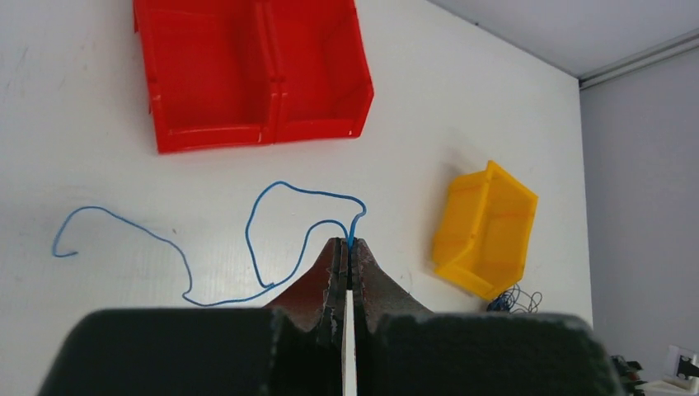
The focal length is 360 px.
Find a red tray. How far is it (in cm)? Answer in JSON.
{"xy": [258, 77], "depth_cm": 38.8}
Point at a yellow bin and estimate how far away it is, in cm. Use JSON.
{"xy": [499, 228], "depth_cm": 58.5}
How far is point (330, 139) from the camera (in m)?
0.453
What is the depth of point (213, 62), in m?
0.416
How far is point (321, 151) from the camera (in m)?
0.472
